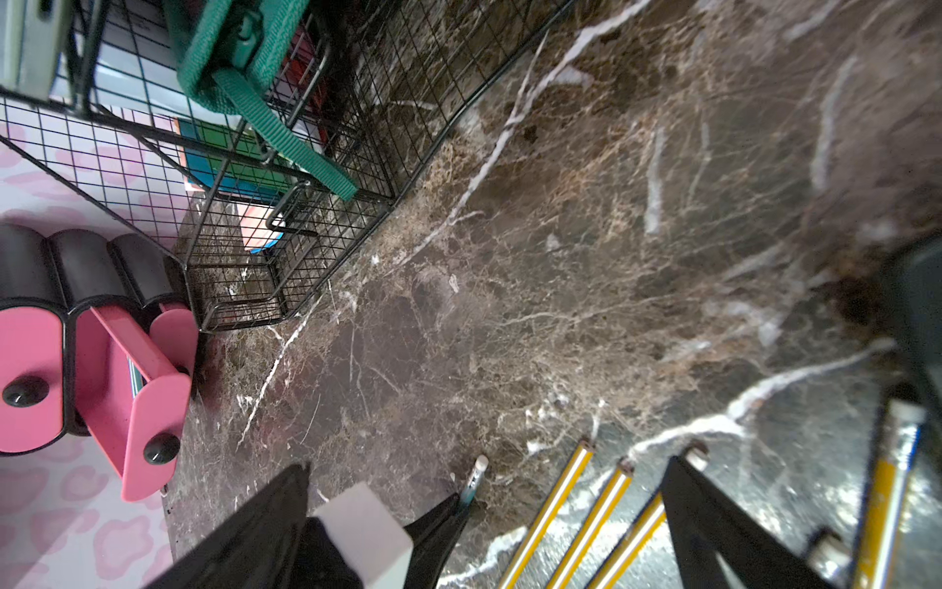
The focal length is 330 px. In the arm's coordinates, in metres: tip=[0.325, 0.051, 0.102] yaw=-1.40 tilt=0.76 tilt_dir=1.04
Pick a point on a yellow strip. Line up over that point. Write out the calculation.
Yellow strip: at (584, 452)
Spot straight below the gripper: (582, 403)
Error right in the image ≈ 0.001 m
Error up in the image ≈ -0.023 m
Image right, in the arm's axes = (cos(yaw), sin(yaw)) = (cos(-1.40), sin(-1.40)) = (0.170, -0.985)
Image up, in the arm's axes = (-sin(yaw), cos(yaw)) = (0.985, 0.170)
Move = error right × image right + error up × image up = 0.001 × (0.170, -0.985) + (-0.023) × (0.985, 0.170) = (-0.022, -0.005) m
New position = tip + move = (0.325, 0.051) + (-0.022, -0.005) = (0.303, 0.046) m
Length of the move = √((-0.022)² + (-0.005)²) = 0.023 m
Already lined up (within 0.02 m)? 0.023 ≥ 0.02, so no
